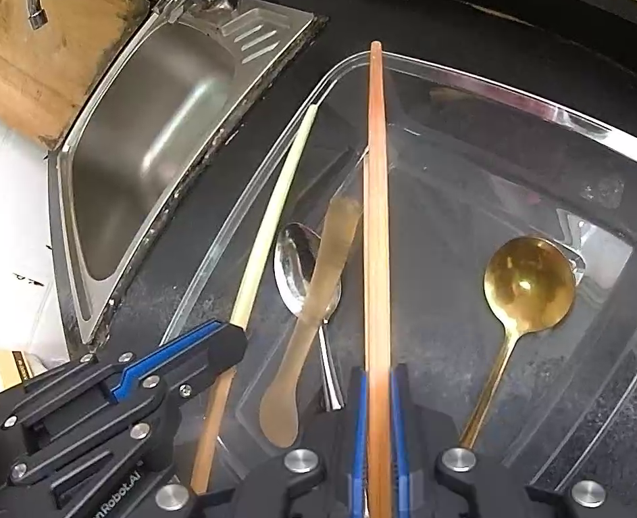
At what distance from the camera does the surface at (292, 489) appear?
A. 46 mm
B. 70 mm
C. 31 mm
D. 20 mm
B
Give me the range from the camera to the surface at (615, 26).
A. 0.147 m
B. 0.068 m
A
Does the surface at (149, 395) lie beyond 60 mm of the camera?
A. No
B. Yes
B
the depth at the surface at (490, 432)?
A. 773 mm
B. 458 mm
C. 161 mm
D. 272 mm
C
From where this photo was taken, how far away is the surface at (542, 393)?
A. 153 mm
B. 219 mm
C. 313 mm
A
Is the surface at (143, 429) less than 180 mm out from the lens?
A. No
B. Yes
B
